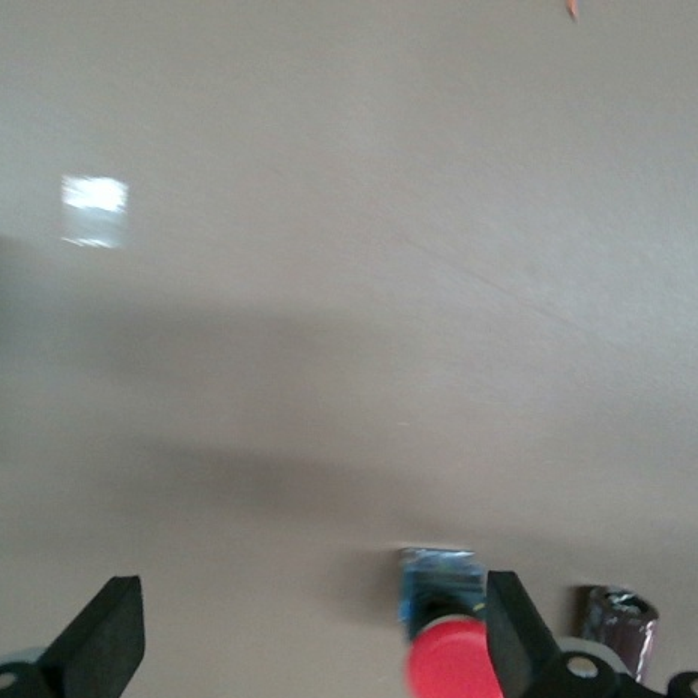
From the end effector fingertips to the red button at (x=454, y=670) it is 0.080 m.
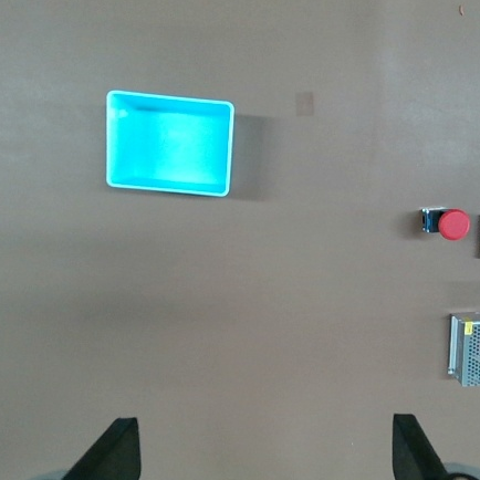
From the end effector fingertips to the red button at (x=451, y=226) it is 0.426 m.
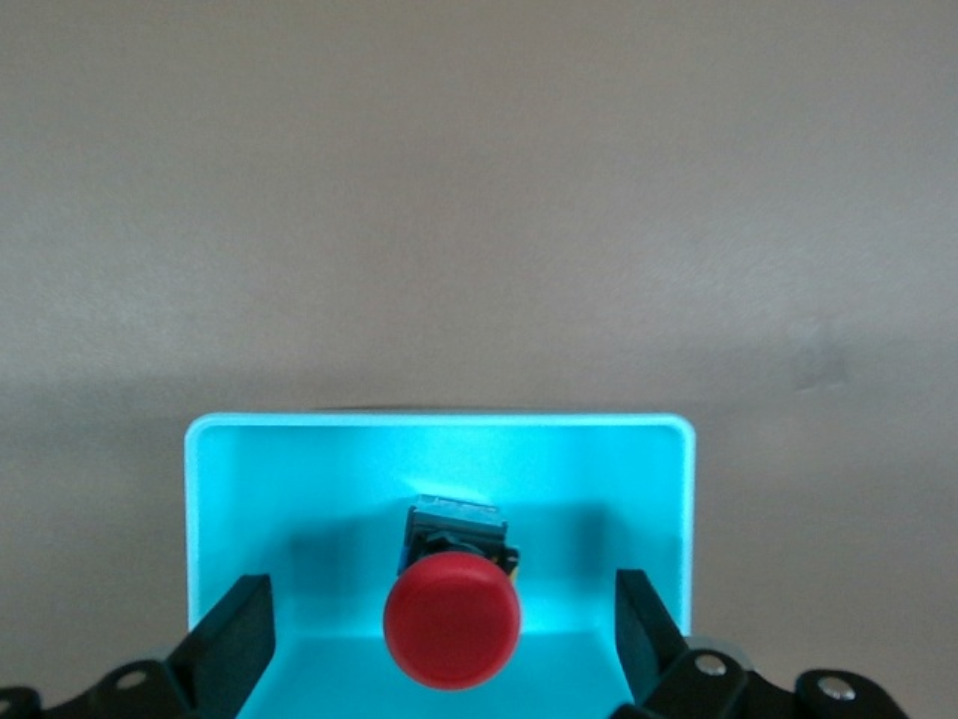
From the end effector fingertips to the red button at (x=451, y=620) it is 0.010 m.
